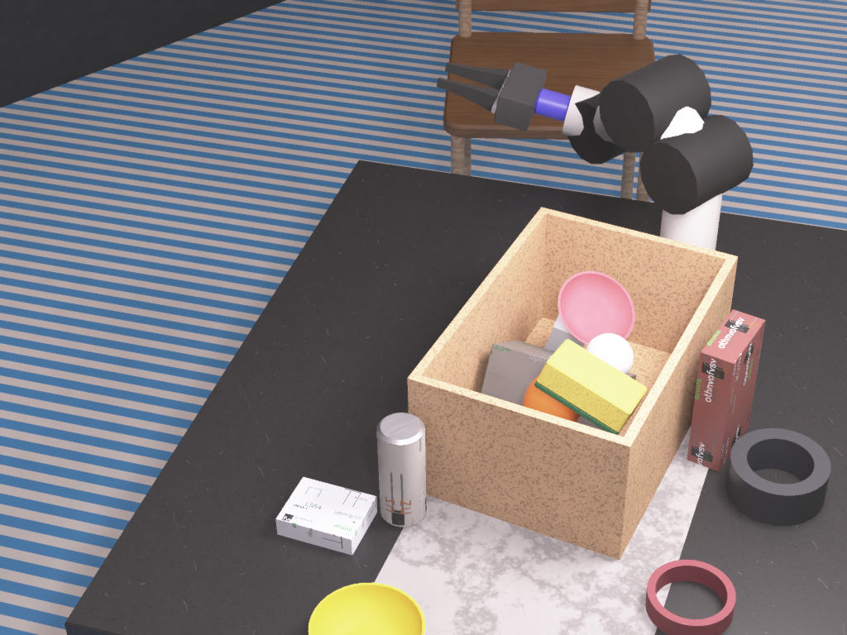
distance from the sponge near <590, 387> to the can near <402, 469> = 0.7 feet
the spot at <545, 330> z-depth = 6.4 feet
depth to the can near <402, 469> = 5.3 feet
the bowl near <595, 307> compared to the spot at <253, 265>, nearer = the bowl near <595, 307>
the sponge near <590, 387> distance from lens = 5.3 feet
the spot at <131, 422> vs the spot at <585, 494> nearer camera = the spot at <585, 494>
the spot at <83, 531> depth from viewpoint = 8.8 feet
